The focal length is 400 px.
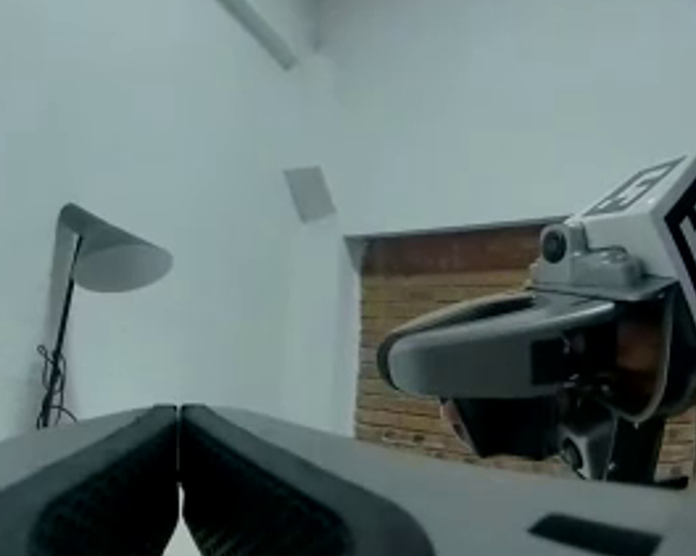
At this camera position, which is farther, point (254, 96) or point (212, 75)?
point (254, 96)

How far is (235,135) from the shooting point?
3.946 feet

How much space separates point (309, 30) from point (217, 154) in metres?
1.067

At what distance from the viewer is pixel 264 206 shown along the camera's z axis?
137.2 centimetres

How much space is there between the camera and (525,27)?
1467 mm

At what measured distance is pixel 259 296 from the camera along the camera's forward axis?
1323 millimetres

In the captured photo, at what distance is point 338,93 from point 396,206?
0.586m

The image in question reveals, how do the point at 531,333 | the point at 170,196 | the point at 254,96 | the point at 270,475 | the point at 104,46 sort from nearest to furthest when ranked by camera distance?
the point at 270,475, the point at 531,333, the point at 104,46, the point at 170,196, the point at 254,96

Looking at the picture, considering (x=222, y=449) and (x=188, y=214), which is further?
(x=188, y=214)

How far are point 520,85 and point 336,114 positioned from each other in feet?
2.425

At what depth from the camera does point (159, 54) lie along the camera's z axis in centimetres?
86.0

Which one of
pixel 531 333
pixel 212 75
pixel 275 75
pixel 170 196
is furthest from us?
pixel 275 75

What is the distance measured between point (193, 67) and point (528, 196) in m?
1.188

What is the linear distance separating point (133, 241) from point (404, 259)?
1.333 metres

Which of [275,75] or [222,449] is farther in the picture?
[275,75]

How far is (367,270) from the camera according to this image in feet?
5.742

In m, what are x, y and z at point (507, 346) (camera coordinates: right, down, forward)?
(0.066, 0.028, 0.175)

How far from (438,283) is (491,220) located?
32.4 cm

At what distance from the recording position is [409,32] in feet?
5.340

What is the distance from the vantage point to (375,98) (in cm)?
164.0

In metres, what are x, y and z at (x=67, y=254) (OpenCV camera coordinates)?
(-0.517, -0.032, 0.618)

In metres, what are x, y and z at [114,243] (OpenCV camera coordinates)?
(-0.307, -0.040, 0.469)

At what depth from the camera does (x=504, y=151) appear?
4.811ft
